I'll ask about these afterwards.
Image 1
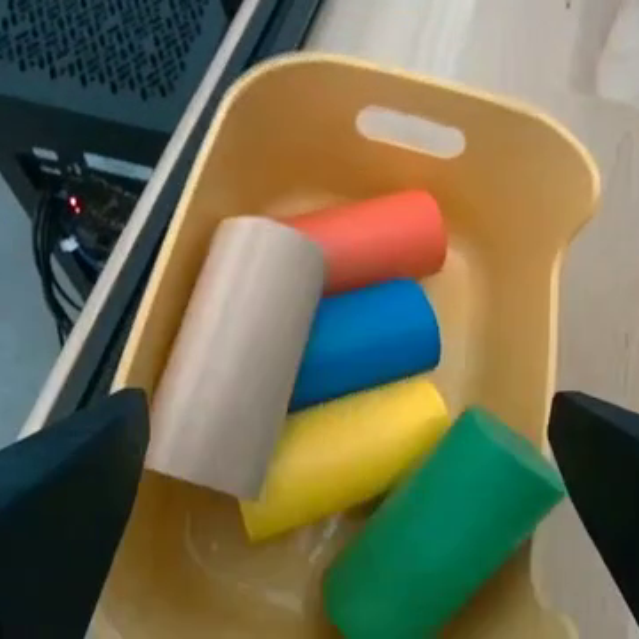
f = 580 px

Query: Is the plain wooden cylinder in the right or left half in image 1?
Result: left
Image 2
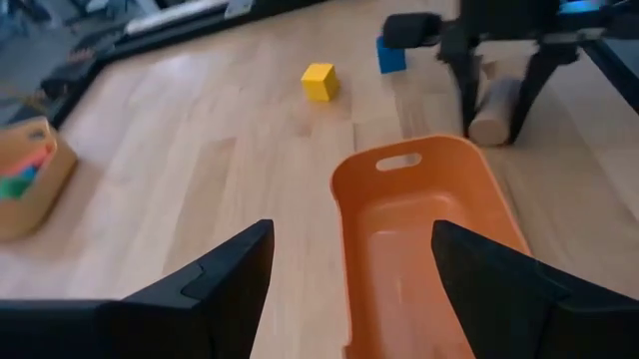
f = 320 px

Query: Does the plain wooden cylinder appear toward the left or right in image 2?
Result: right
